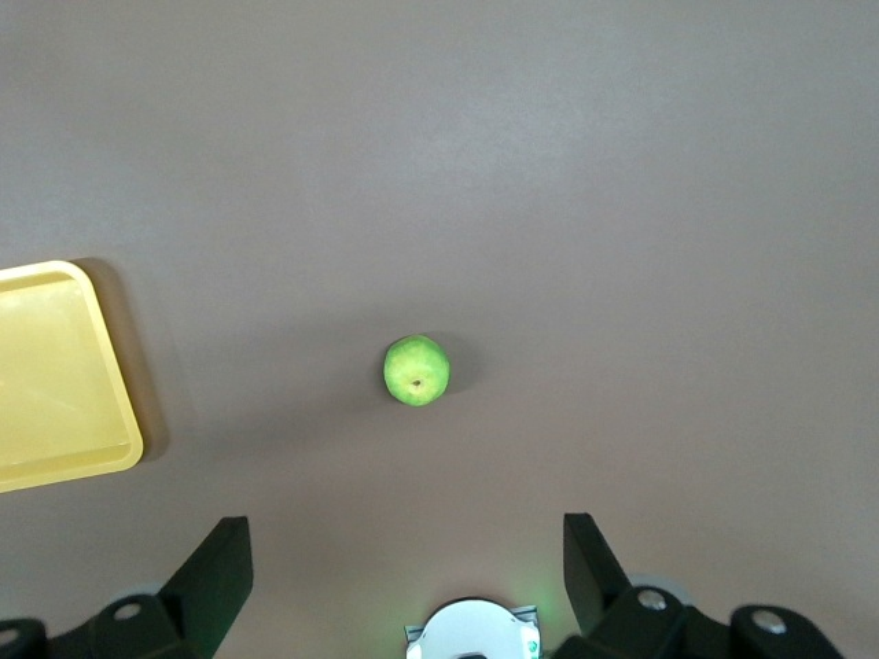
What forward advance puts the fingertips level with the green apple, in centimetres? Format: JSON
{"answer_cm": 43.3}
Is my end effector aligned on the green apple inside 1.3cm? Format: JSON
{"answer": false}
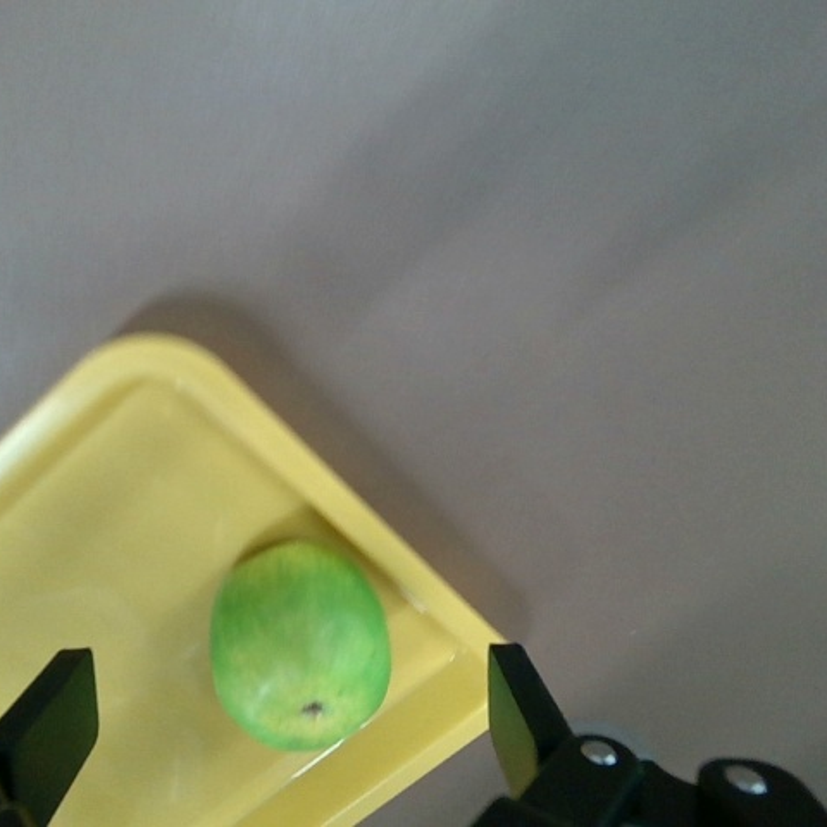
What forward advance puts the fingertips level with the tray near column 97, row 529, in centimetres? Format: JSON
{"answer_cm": 13.0}
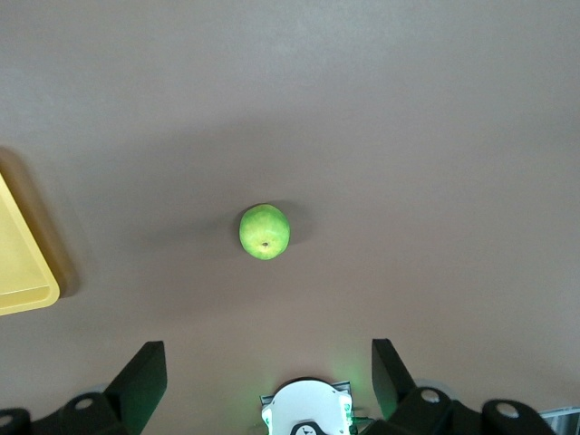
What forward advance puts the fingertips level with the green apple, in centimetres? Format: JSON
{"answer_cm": 35.0}
